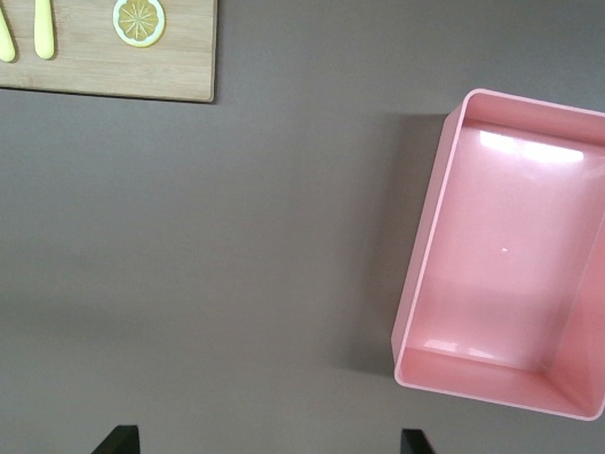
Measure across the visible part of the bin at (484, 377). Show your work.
Actual span: about 32.5 cm
Edge pixels: (507, 403), (564, 107)
Span in pixels = sqrt((564 - 507)^2 + (403 - 107)^2) = 301 px
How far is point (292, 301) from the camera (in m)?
0.587
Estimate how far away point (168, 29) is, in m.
0.508
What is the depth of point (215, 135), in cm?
54.4
